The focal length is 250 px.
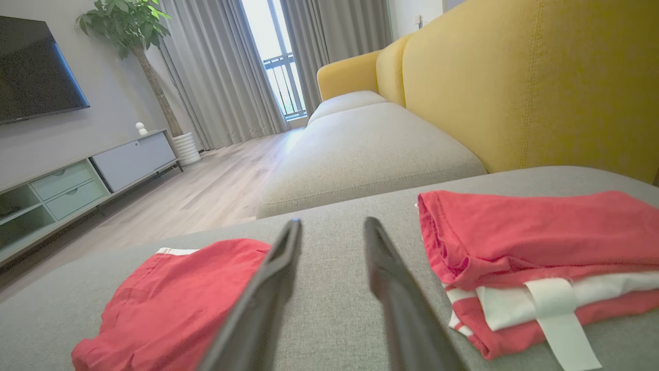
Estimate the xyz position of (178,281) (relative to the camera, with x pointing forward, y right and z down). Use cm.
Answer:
(25.0, -15.0, 7.6)

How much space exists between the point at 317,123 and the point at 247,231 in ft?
3.443

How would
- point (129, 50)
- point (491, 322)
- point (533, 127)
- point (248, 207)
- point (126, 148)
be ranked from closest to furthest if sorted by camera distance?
point (491, 322)
point (533, 127)
point (248, 207)
point (126, 148)
point (129, 50)

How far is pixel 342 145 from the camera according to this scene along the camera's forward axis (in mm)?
772

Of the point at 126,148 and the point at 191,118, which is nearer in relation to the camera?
the point at 126,148

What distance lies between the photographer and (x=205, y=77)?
3.430 meters

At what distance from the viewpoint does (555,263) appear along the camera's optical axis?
0.179 meters

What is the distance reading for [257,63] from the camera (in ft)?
10.963

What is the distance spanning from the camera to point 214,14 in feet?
10.194

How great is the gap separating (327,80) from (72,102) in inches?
88.94

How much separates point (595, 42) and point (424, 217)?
0.441 m

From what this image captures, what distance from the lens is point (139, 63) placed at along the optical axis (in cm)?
289.8

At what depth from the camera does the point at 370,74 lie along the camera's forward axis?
246.8cm

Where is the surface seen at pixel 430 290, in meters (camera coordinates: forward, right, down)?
(0.214, 0.085, 0.072)

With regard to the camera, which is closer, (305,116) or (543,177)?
(543,177)

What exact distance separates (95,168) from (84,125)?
2.006ft

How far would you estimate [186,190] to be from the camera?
214.6cm

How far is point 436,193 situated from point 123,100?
347.4 centimetres

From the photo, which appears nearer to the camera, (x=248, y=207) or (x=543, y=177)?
(x=543, y=177)

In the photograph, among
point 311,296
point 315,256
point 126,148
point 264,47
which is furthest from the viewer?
point 264,47

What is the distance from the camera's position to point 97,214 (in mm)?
2162

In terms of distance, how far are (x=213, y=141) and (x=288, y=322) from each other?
4121 millimetres

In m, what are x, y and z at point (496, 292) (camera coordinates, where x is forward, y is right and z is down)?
(0.177, 0.118, 0.062)
